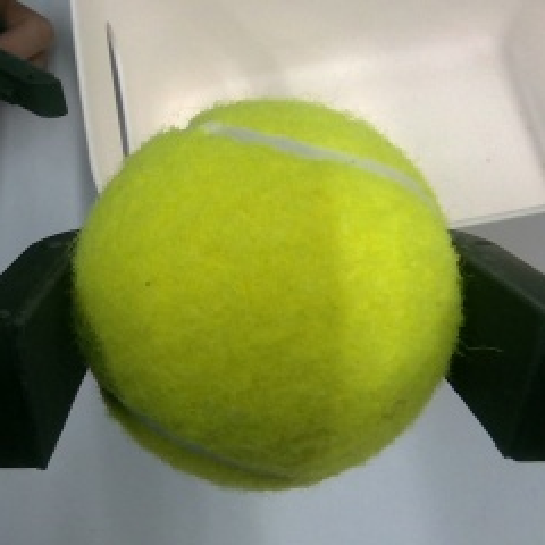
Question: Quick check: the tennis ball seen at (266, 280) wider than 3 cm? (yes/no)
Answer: yes

